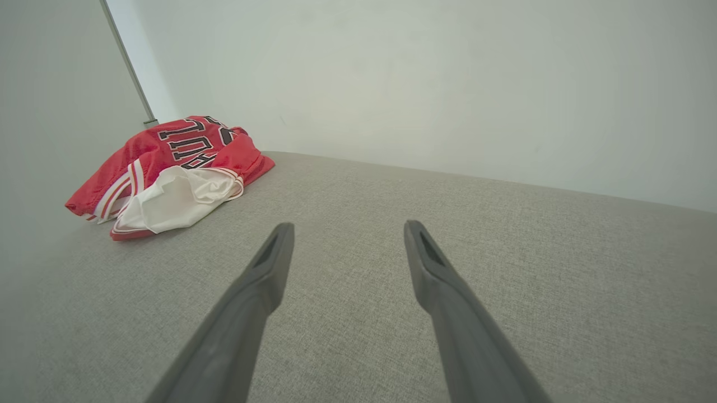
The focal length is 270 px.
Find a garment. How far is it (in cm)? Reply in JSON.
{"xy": [190, 143], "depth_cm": 40.1}
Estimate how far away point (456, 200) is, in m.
0.30
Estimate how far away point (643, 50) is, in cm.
34.2
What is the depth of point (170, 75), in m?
0.89
